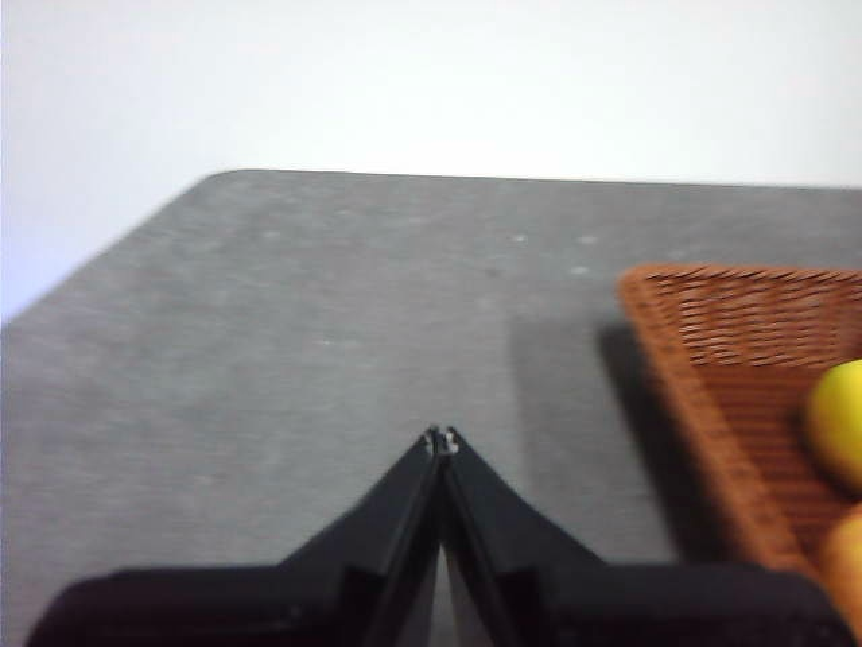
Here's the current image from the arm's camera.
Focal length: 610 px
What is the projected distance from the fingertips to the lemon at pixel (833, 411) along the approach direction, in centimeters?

Around 13.9 cm to go.

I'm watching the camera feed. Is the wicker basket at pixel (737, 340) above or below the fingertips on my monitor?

The wicker basket at pixel (737, 340) appears above the fingertips in the image.

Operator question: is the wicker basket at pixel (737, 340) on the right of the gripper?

yes

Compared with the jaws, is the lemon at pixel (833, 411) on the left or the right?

Should be right.

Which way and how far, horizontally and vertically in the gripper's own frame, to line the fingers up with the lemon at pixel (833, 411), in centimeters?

The gripper should go 18.3 cm right and 6.7 cm down.

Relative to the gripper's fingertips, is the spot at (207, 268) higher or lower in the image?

In the image, the spot at (207, 268) appears higher than the gripper's fingertips.

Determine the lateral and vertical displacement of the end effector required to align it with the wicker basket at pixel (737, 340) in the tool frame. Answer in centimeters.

It's 18.6 cm right and 7.3 cm down.

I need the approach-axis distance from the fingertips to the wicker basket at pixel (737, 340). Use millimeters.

Looks like 243 mm.

